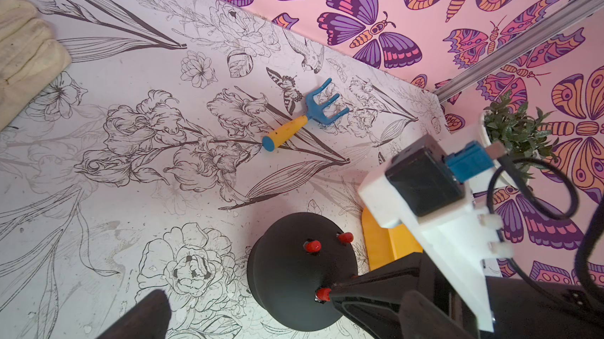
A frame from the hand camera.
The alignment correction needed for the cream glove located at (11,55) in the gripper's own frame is 290 millimetres left and 77 millimetres up.
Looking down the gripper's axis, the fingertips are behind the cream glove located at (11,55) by 213 millimetres.
